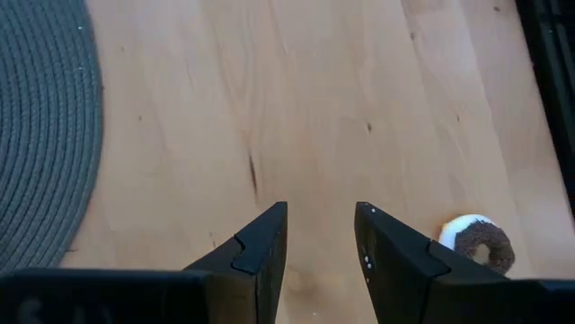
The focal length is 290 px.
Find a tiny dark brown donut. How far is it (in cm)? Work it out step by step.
Location: (476, 243)
Opposite edges: (447, 222), (514, 256)
Apparent size = sqrt((514 - 447)^2 + (256 - 222)^2) = 75 px
Real size: about 5.1 cm
Depth = focal length * real size / apparent size = 290 * 5.1 / 75 = 19.7 cm
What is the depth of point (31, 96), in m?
0.18
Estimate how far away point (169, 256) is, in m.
0.19
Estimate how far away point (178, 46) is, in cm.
19.2
